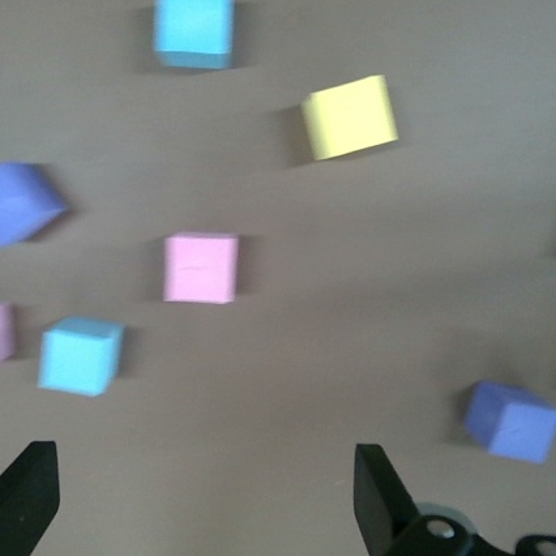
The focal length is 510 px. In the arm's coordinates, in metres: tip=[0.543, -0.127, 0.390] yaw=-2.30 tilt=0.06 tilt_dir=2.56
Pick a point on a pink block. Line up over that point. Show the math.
Pink block: pixel (200, 259)
Spot straight below the gripper: (224, 294)
Gap right in the image ≈ -0.022 m
Gap up in the image ≈ 0.035 m
Image right, in the arm's axes = (cos(yaw), sin(yaw)) = (cos(-2.30), sin(-2.30)) = (-0.666, -0.746)
Image up, in the arm's axes = (-sin(yaw), cos(yaw)) = (0.746, -0.666)
Move = gap right · image right + gap up · image up = -0.022 · (-0.666, -0.746) + 0.035 · (0.746, -0.666) = (0.041, -0.007) m
Goal = tip + move = (0.543, -0.127) + (0.041, -0.007) = (0.584, -0.134) m
Length of the move = √(0.041² + (-0.007)²) = 0.042 m
Lined up to begin with (within 0.02 m)? 0.042 ≥ 0.02, so no
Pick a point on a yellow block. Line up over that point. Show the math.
Yellow block: pixel (347, 118)
Spot straight below the gripper: (224, 294)
Gap right in the image ≈ 0.118 m
Gap up in the image ≈ 0.163 m
Image right, in the arm's axes = (cos(yaw), sin(yaw)) = (cos(-2.30), sin(-2.30)) = (-0.666, -0.746)
Image up, in the arm's axes = (-sin(yaw), cos(yaw)) = (0.746, -0.666)
Move = gap right · image right + gap up · image up = 0.118 · (-0.666, -0.746) + 0.163 · (0.746, -0.666) = (0.043, -0.197) m
Goal = tip + move = (0.543, -0.127) + (0.043, -0.197) = (0.586, -0.324) m
Length of the move = √(0.043² + (-0.197)²) = 0.202 m
Lined up to begin with (within 0.02 m)? 0.202 ≥ 0.02, so no
